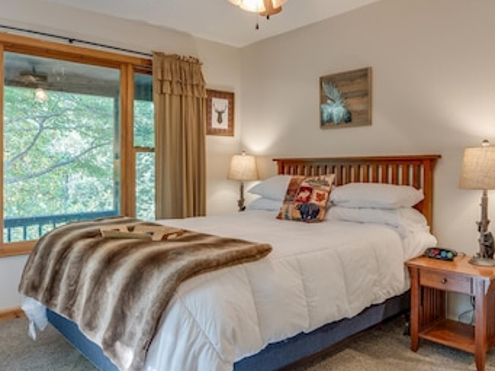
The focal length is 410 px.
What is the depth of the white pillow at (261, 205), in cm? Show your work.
Endpoints: (246, 203), (280, 206)
Real size ≈ 32.4 cm
Size in pixels = √((280 - 246)² + (206 - 203)²) = 34 px
Distance from the camera = focal length × real size / size in pixels = 410 × 32.4 / 34 = 390.7 cm
